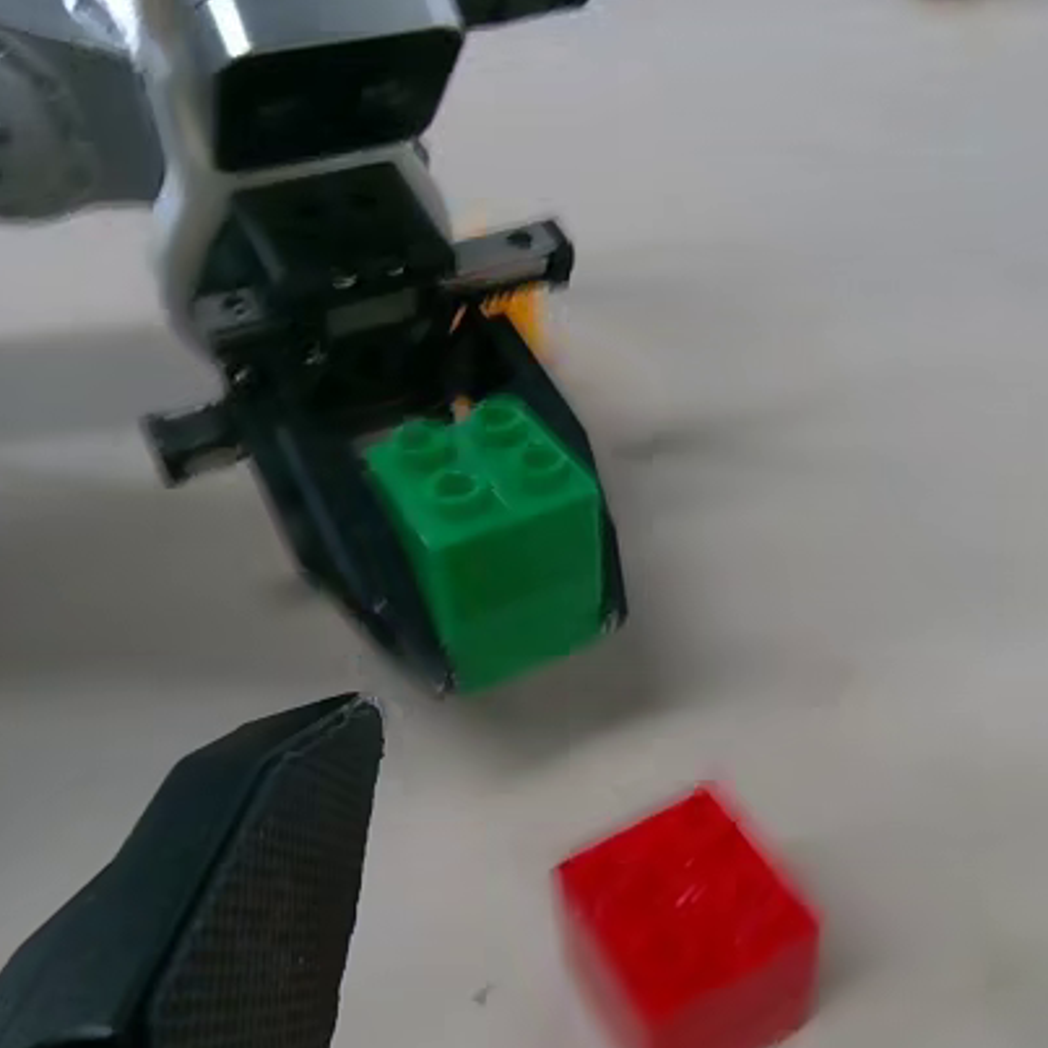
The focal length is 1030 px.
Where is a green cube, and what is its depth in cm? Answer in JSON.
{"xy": [492, 508], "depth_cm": 16.8}
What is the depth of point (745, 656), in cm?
23.8
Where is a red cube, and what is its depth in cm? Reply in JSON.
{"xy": [690, 937], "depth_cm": 14.8}
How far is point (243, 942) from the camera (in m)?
0.07
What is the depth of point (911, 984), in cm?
17.6
